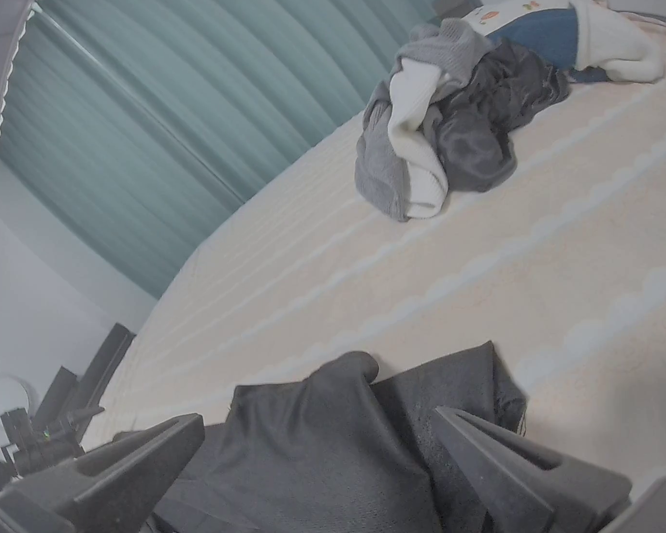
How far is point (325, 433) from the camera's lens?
12.4 cm

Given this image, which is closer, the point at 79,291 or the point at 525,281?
the point at 525,281

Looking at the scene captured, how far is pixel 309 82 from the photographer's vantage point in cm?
122.0

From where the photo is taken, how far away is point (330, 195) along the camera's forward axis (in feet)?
1.47

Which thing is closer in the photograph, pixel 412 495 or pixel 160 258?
pixel 412 495

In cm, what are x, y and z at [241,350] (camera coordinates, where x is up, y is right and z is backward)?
(-9.9, -10.8, -27.5)

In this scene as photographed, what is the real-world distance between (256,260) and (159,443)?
16.79 inches

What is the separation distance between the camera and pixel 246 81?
120.2 cm

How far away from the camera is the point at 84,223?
164.3cm

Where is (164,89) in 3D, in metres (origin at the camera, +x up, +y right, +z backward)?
(1.114, -0.994, -1.162)

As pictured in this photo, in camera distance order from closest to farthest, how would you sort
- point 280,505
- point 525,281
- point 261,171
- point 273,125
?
1. point 280,505
2. point 525,281
3. point 273,125
4. point 261,171

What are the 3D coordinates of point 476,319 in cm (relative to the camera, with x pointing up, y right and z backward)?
(-3.0, 8.5, -13.6)

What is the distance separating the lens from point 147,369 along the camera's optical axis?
0.50 meters

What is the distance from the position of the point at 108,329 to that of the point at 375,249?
2748 mm

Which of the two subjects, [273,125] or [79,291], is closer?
[273,125]

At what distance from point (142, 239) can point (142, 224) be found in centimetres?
16.1

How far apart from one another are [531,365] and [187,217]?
6.750 feet

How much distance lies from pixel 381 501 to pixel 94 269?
2879 millimetres

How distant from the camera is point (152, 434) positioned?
2.26 inches

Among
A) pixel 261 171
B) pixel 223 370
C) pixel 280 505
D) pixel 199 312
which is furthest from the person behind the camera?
pixel 261 171

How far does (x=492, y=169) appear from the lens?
19.5 cm

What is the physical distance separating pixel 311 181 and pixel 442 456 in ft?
2.06

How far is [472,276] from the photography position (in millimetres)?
158
